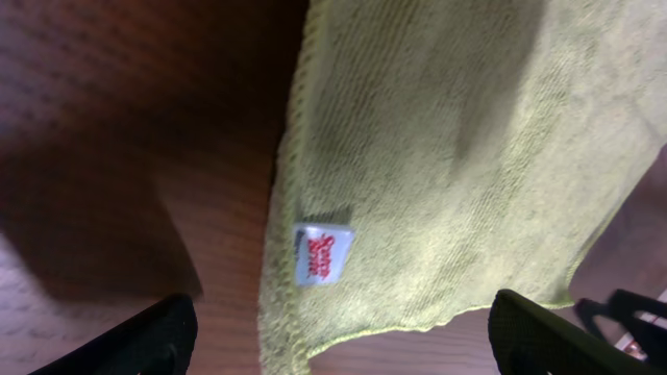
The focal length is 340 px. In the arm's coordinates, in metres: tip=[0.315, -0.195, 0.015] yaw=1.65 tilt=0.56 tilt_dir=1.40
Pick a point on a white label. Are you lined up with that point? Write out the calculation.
White label: at (323, 240)
Going straight down, the gripper lands at: (306, 270)
Offset right in the image ≈ 0.007 m
Offset up in the image ≈ 0.008 m
Image right, in the arm's axes = (cos(yaw), sin(yaw)) = (cos(1.65), sin(1.65)) = (-0.079, 0.997)
Image up, in the arm's axes = (-sin(yaw), cos(yaw)) = (-0.997, -0.079)
Move = offset right × image right + offset up × image up = 0.007 × (-0.079, 0.997) + 0.008 × (-0.997, -0.079) = (-0.009, 0.006) m
Goal = tip + move = (0.315, -0.195) + (-0.009, 0.006) = (0.306, -0.189) m
Length of the move = √((-0.009)² + 0.006²) = 0.011 m
Lined up (within 0.02 m)? 0.011 < 0.02, so yes
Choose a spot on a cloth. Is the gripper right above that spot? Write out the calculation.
Cloth: at (473, 140)
Going straight down, the gripper lands at: (306, 270)
Offset right in the image ≈ 0.078 m
Offset up in the image ≈ 0.024 m
Image right, in the arm's axes = (cos(yaw), sin(yaw)) = (cos(1.65), sin(1.65)) = (-0.079, 0.997)
Image up, in the arm's axes = (-sin(yaw), cos(yaw)) = (-0.997, -0.079)
Move = offset right × image right + offset up × image up = 0.078 × (-0.079, 0.997) + 0.024 × (-0.997, -0.079) = (-0.030, 0.076) m
Goal = tip + move = (0.315, -0.195) + (-0.030, 0.076) = (0.285, -0.119) m
Length of the move = √((-0.030)² + 0.076²) = 0.082 m
Lined up (within 0.02 m)? 0.082 ≥ 0.02, so no
